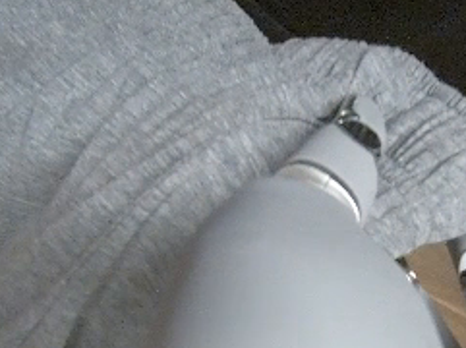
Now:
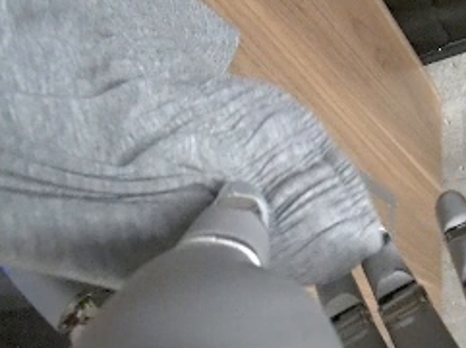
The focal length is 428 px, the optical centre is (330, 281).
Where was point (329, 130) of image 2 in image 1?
hidden
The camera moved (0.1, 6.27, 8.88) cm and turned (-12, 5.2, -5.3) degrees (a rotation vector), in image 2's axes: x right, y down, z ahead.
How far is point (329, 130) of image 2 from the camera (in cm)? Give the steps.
Same point in image 1: hidden, so can't triangulate
Estimated depth ≈ 45.9 cm
